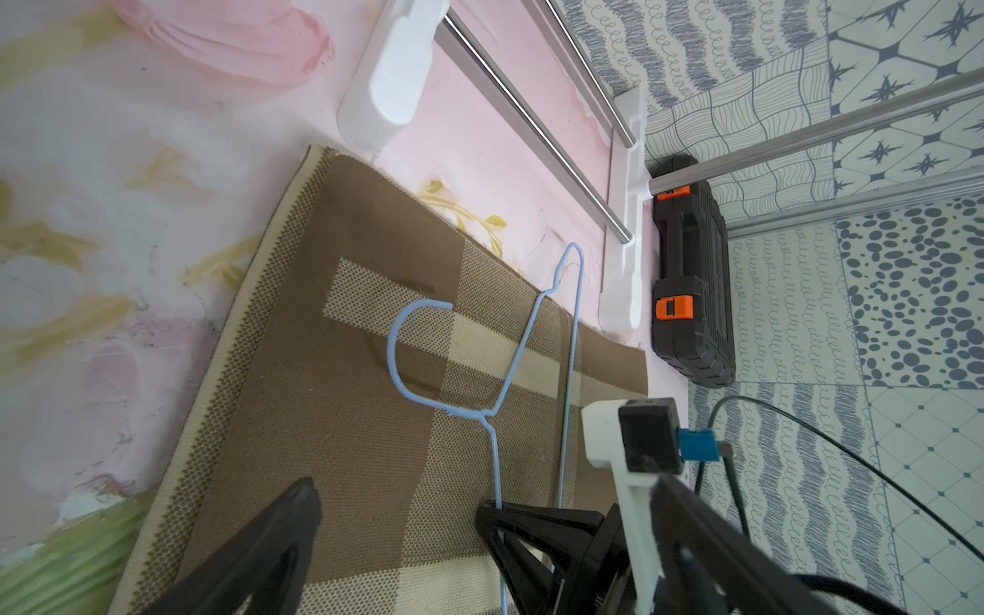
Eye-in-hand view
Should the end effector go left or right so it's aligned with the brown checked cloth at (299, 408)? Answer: left
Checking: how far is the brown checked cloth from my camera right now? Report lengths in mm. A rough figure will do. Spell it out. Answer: one hundred seventy millimetres
